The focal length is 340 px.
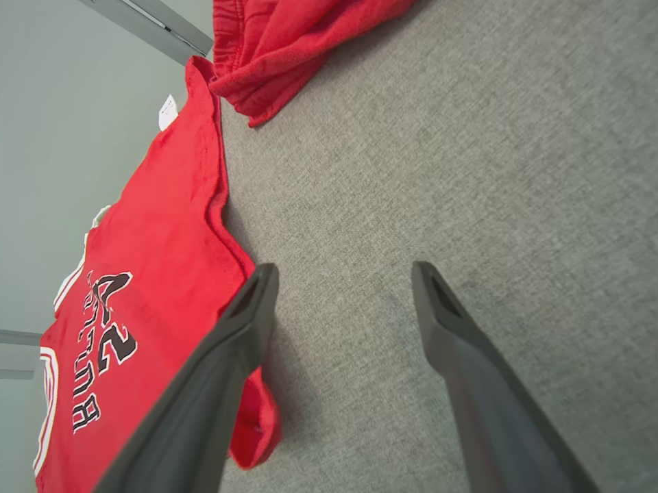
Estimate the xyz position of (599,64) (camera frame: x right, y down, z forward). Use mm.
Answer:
(83, -56, 100)

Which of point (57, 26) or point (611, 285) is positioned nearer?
point (611, 285)

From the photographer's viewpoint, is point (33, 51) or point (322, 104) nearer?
point (322, 104)

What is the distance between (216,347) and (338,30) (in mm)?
145

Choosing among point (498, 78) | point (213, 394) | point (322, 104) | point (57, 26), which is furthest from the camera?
point (57, 26)

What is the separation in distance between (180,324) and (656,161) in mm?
226

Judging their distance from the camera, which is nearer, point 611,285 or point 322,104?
point 611,285

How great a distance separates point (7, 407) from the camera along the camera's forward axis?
785 millimetres

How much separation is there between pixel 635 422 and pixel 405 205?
0.093m

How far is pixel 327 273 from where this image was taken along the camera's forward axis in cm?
15.1

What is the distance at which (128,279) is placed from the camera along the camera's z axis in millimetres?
273

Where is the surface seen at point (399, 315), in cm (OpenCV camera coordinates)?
(2.7, 2.6, 12.9)

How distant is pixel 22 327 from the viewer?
87.2cm

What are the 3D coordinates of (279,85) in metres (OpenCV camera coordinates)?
(-0.027, -0.090, 0.187)

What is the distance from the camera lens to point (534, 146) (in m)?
0.109

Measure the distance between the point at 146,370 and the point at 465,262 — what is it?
0.214 meters

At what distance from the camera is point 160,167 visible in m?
0.303

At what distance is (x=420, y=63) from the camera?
142mm

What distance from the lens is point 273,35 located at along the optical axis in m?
0.166

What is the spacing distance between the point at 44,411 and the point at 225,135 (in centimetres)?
45.6

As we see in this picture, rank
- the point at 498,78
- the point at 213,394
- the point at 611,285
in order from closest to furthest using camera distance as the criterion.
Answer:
1. the point at 213,394
2. the point at 611,285
3. the point at 498,78

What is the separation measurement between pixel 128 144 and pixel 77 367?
506 mm

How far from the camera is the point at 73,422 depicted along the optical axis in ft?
0.942
